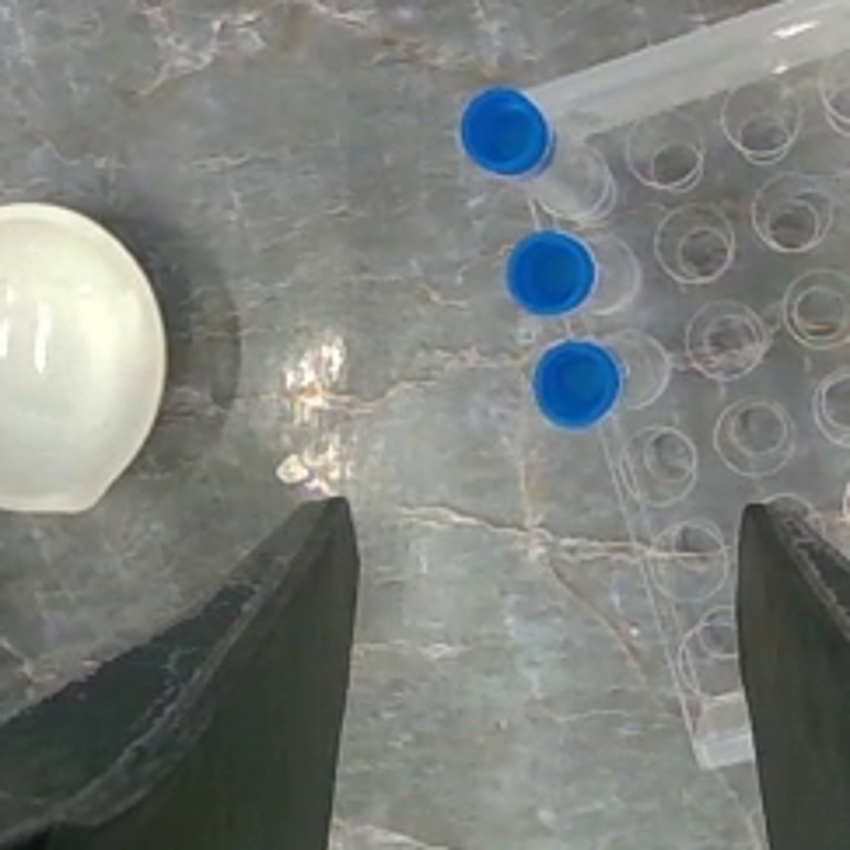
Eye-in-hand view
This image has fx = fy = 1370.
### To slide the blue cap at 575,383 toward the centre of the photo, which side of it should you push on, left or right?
right

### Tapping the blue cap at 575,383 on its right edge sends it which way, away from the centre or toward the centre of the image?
toward the centre

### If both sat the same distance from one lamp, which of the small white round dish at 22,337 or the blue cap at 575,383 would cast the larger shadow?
the small white round dish

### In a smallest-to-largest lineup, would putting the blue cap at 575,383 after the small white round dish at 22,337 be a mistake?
yes

